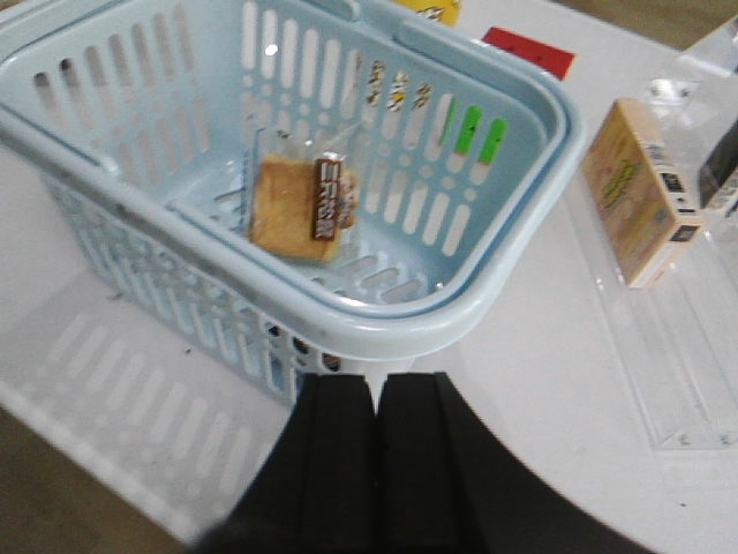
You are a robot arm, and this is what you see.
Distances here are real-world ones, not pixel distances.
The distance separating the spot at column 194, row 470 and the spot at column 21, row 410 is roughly 12.3cm.
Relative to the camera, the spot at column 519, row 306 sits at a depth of 47.4cm.
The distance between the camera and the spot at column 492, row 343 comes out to 44.8cm.
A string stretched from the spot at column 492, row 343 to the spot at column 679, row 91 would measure 30.4cm.
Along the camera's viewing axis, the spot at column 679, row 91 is 53.1cm out.
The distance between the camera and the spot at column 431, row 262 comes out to 47.1cm.
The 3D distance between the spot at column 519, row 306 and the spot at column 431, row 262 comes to 8.2cm.
